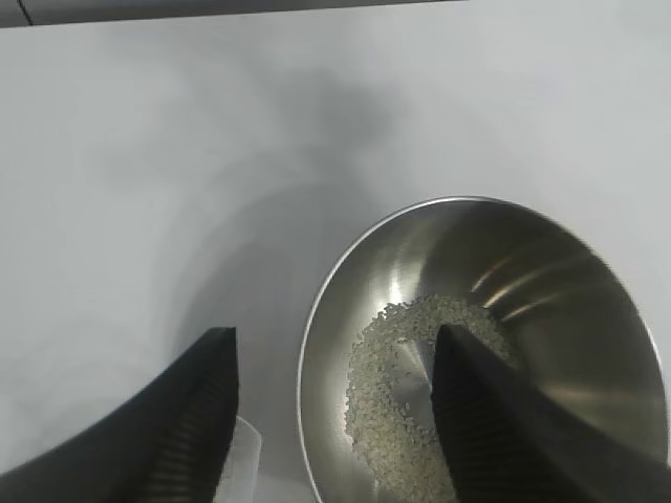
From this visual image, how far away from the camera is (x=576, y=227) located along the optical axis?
1.428 ft

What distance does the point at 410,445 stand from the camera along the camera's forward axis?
345 millimetres

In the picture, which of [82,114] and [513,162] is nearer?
[82,114]

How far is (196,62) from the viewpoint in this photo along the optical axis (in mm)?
387

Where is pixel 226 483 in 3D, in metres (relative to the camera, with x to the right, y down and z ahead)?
(-0.070, 0.150, 0.331)

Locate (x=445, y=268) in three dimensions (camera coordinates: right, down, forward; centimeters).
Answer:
(6.8, 2.1, 35.7)

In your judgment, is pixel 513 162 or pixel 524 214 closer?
pixel 524 214

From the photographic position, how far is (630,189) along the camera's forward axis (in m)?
0.46

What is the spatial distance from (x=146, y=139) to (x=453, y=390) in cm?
31.4

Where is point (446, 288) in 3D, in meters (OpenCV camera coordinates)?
(0.070, 0.035, 0.366)

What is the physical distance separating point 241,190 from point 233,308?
0.267ft

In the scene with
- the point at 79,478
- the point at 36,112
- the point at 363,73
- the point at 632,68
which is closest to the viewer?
the point at 79,478

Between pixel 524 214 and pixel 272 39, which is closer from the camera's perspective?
pixel 524 214

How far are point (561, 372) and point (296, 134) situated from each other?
236 millimetres

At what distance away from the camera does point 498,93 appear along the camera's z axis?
0.45m

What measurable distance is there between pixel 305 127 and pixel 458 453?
318 millimetres

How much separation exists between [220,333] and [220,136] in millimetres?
285

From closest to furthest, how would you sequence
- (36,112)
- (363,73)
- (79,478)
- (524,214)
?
(79,478) < (524,214) < (36,112) < (363,73)

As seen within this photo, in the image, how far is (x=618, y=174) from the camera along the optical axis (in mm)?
458

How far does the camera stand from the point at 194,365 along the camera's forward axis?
3.89 inches

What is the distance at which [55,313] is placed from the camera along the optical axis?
0.33 metres

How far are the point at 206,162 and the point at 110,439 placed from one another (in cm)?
31.2

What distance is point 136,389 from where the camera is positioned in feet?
1.08
